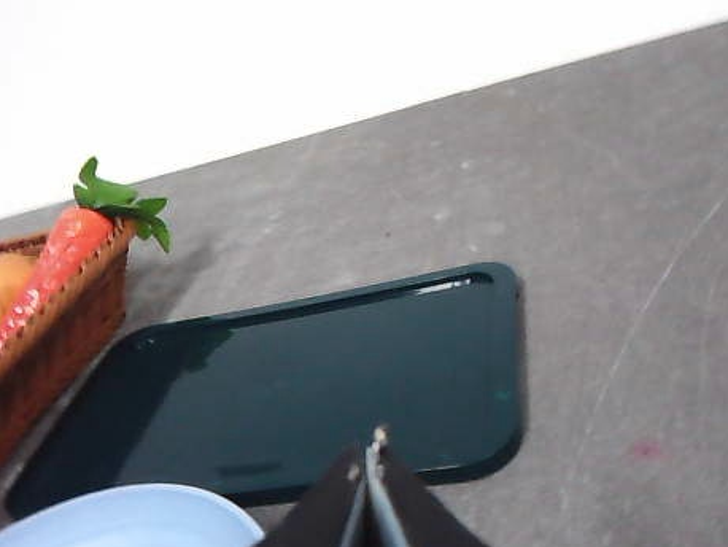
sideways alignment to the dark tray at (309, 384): left by 3.1 cm
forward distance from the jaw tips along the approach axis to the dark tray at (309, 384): 23.7 cm
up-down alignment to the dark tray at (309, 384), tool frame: down by 9.4 cm
